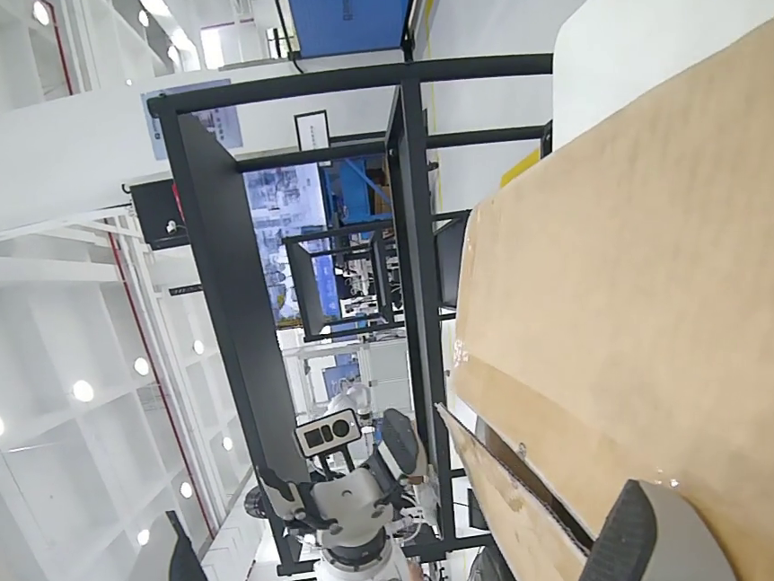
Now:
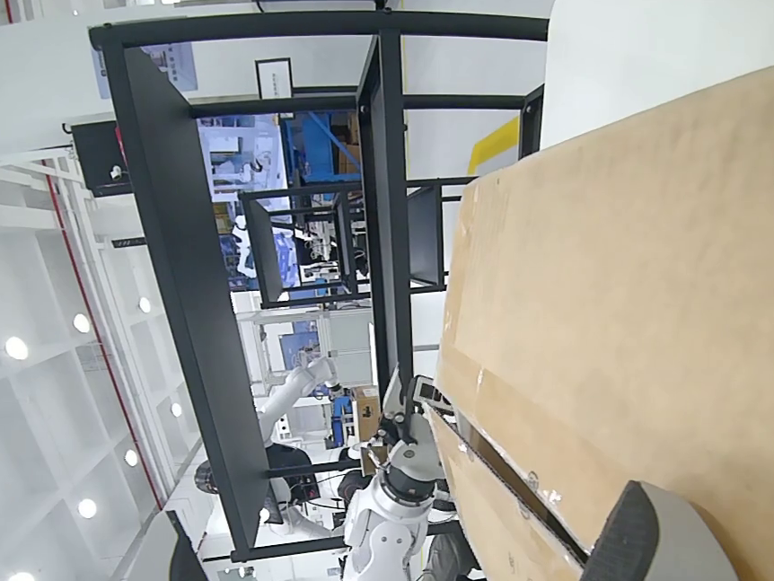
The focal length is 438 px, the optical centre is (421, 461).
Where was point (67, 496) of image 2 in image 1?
[128, 527]
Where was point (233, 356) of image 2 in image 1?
[278, 384]
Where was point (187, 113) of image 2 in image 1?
[233, 168]
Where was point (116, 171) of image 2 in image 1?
[171, 226]
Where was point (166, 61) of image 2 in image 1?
[213, 122]
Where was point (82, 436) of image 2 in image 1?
[141, 471]
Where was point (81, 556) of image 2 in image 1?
out of view
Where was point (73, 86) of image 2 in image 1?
[130, 151]
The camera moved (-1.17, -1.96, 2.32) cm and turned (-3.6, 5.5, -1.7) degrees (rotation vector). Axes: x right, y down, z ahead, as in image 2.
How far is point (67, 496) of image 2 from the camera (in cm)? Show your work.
Same point in image 1: (128, 527)
Lens distortion: too large to triangulate
Depth ≈ 366.9 cm
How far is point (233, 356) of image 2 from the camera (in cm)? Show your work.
Same point in image 1: (278, 384)
Lens distortion: small
Without the rotation = (278, 384) rotated by (3.6, -5.5, 1.7) degrees = (230, 347)
Parallax in y = 347 − 356 = -9 px, too small to triangulate
Depth ≈ 78.1 cm
